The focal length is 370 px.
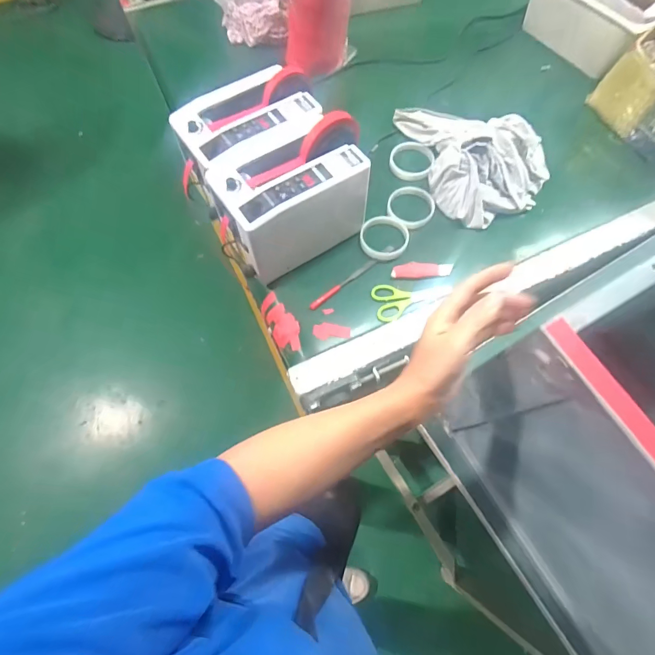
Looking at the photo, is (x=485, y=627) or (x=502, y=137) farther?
(x=485, y=627)

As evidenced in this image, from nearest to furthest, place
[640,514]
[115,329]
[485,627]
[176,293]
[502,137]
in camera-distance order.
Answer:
[640,514] → [502,137] → [485,627] → [115,329] → [176,293]

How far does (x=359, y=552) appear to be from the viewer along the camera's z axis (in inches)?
45.14

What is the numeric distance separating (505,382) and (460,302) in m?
0.092

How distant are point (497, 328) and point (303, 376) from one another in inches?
11.84

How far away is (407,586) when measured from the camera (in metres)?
1.132

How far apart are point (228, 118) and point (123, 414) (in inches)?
43.21

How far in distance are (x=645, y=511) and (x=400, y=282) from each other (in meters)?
0.421

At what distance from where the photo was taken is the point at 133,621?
183 mm

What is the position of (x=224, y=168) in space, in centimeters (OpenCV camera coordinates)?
(-14.6, -22.6, 52.7)

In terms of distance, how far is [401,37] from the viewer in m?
0.882

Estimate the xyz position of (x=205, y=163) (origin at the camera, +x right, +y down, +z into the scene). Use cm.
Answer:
(-18.0, -24.1, 54.3)

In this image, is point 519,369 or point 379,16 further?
point 379,16

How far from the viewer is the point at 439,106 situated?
0.807m

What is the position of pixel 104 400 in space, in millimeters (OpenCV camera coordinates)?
(-798, 260, 1323)

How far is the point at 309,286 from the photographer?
0.660 m

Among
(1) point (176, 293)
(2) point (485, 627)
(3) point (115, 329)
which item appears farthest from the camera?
(1) point (176, 293)

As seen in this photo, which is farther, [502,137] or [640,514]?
[502,137]

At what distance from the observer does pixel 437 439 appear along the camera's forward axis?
54.4cm

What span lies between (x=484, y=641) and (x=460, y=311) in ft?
4.037

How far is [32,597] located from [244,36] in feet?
3.440

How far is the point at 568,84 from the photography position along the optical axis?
0.785 meters

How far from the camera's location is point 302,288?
0.656 m
